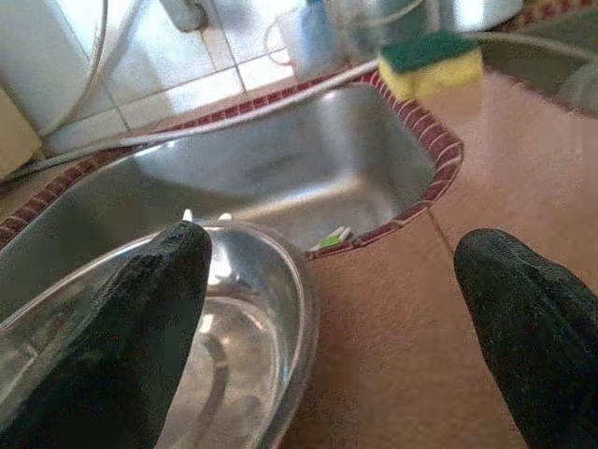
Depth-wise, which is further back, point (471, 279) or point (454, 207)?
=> point (454, 207)
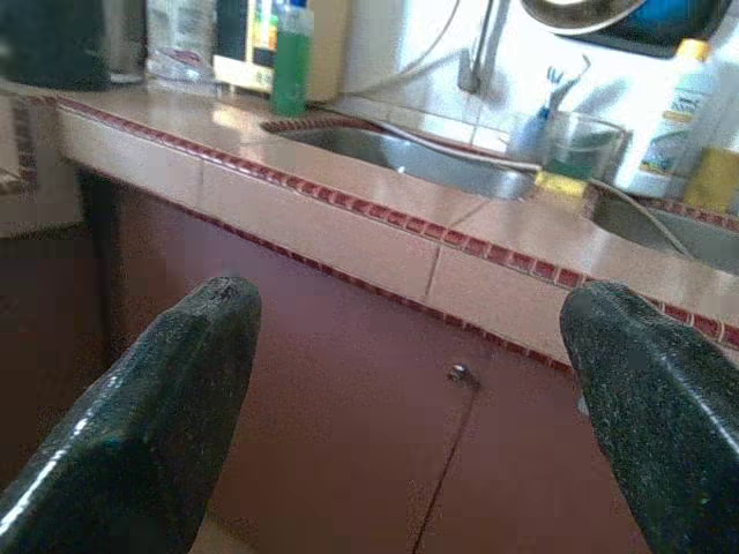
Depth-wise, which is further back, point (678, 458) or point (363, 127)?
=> point (363, 127)
